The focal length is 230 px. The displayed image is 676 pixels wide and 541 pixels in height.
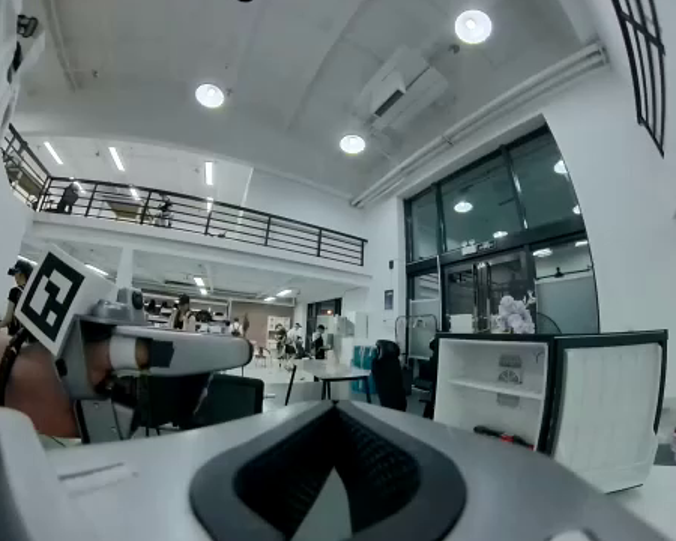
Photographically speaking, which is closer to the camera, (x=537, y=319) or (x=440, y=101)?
(x=537, y=319)

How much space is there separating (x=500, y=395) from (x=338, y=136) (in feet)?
17.141

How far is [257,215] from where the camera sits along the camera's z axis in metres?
4.597

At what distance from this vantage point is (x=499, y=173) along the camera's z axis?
3.374 m

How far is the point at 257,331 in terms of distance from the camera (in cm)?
550.8

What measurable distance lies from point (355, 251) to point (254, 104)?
12.825 ft

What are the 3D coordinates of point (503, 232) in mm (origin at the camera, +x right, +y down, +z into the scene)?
(2724, -669, 3208)

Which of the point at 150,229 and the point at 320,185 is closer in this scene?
the point at 150,229

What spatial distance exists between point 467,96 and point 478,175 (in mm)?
1458

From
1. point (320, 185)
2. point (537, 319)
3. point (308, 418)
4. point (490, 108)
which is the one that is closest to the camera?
point (308, 418)

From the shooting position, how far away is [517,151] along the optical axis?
306.6 cm

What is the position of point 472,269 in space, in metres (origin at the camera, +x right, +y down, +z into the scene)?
(2.409, -0.042, 3.687)

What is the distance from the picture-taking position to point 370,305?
5.245 m

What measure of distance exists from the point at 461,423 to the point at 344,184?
577.2cm

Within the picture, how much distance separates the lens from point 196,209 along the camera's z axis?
3.980 meters

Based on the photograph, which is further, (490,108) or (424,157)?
(424,157)

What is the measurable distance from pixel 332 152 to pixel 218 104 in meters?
2.641

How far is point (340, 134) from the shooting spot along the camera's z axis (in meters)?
4.524

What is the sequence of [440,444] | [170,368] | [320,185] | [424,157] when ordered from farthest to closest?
[320,185]
[424,157]
[170,368]
[440,444]

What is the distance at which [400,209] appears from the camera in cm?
514.6

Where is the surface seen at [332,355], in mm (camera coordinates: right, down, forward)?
(-122, 1989, 5020)

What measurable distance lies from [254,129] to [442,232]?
14.709ft

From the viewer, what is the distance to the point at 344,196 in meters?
5.750
